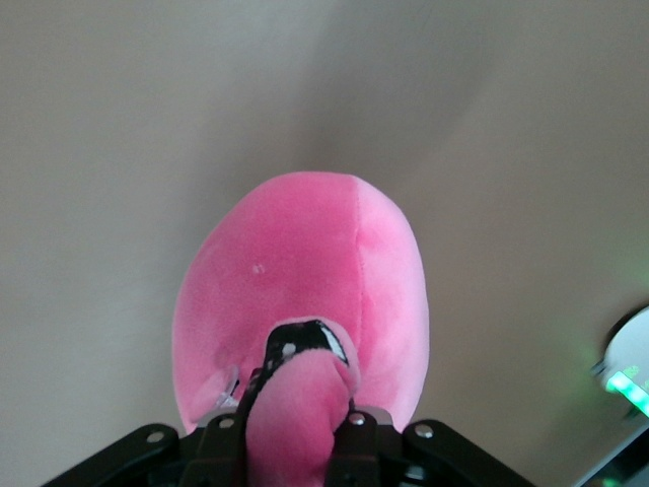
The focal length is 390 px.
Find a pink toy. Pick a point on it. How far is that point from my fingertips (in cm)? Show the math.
Where the fingertips would meet: pixel (301, 388), depth ≈ 16.4 cm
Pink toy: pixel (316, 246), depth ≈ 18.9 cm
Ahead = object depth - fingertip depth = 18.9 - 16.4 = 2.5 cm
Right of the fingertips ≈ 0.6 cm
Down from the fingertips ≈ -5.9 cm
Total distance = sqrt(ahead^2 + right^2 + down^2) = sqrt(2.5^2 + 0.6^2 + (-5.9)^2) = 6.4 cm
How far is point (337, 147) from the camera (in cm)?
41.0
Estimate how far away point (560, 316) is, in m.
0.552
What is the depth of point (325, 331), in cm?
14.5
